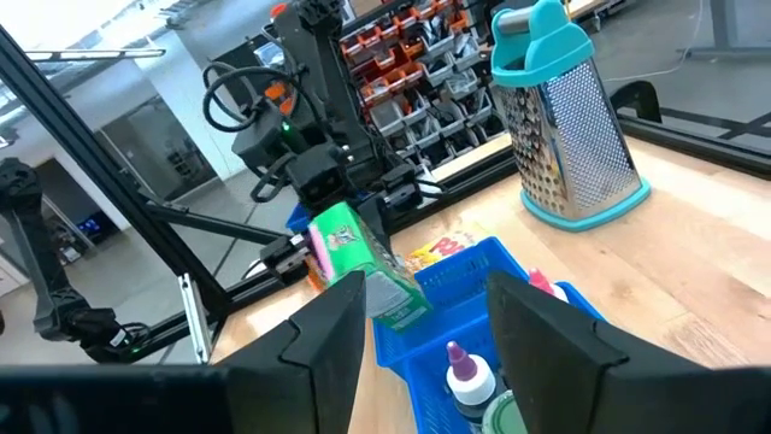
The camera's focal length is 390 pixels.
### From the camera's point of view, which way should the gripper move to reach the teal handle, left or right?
Right.

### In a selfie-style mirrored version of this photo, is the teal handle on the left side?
Yes.

